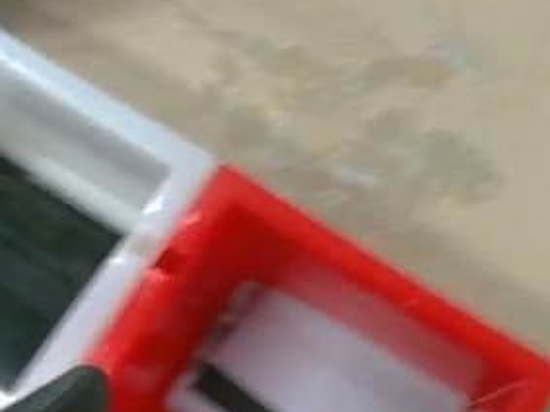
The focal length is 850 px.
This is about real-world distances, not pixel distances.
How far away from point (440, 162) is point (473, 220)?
0.03 meters

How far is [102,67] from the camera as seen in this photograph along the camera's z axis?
35.5cm

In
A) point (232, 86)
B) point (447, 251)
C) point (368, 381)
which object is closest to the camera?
point (368, 381)

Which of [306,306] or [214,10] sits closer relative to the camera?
[306,306]

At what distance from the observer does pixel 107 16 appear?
363mm

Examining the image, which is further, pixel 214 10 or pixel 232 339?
pixel 214 10

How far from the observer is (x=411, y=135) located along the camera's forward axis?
34.7 cm

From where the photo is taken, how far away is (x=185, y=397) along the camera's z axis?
0.984ft

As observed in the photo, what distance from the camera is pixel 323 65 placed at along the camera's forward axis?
35.7cm

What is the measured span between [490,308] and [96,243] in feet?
0.50

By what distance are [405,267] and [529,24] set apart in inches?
4.86

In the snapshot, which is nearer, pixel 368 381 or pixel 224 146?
pixel 368 381

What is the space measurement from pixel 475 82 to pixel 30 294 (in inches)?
7.74

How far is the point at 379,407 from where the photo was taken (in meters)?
0.30

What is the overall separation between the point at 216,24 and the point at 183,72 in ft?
0.09

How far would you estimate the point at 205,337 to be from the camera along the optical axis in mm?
304

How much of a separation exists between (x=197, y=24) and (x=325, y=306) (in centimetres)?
13.6

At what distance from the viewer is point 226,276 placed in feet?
0.95

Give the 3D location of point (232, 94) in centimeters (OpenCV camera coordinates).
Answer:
(-1.7, -4.5, 35.2)

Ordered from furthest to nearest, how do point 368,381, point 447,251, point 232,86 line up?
point 232,86 > point 447,251 > point 368,381

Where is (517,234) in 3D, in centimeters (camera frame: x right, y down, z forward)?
(9.8, 1.1, 33.4)

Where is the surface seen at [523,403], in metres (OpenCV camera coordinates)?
(0.072, 0.057, 0.234)

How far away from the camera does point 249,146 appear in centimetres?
34.5
